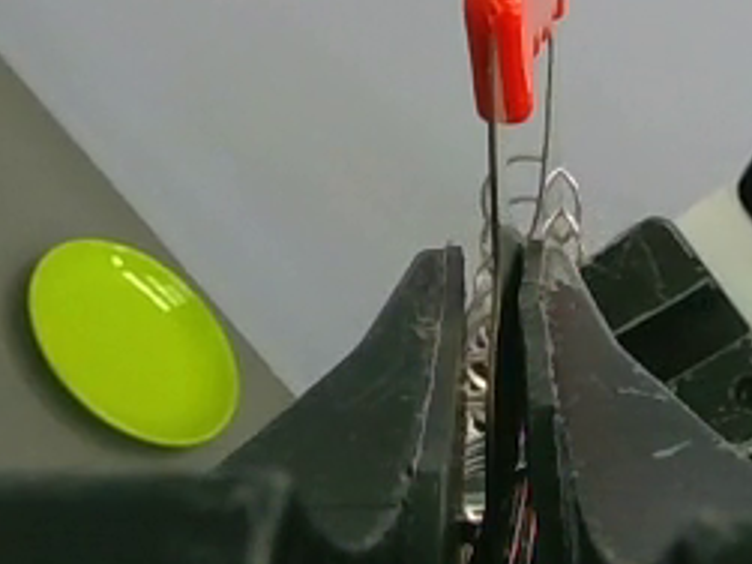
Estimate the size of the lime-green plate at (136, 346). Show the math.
True size ~ 15.4 cm
Edges: (45, 254), (221, 430)
Apparent size = sqrt((221 - 45)**2 + (430 - 254)**2) = 249 px
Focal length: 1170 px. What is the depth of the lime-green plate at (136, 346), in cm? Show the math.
Distance = focal length * true size / apparent size = 1170 * 15.4 / 249 = 72.4 cm
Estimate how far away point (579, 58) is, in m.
0.804
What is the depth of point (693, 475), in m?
0.080
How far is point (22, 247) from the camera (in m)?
0.729
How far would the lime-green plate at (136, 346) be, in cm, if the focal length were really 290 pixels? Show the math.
Distance = focal length * true size / apparent size = 290 * 15.4 / 249 = 17.9 cm
